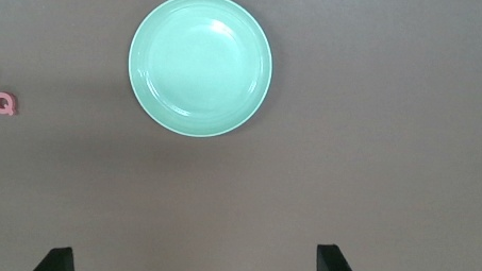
Would the jaws have to travel up or down in the wrist-cam image to be aimed directly at the green plate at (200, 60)?
=> up
Depth reading at the green plate? (Unit: centimeters) Roughly is fine. Number only.
=> 59
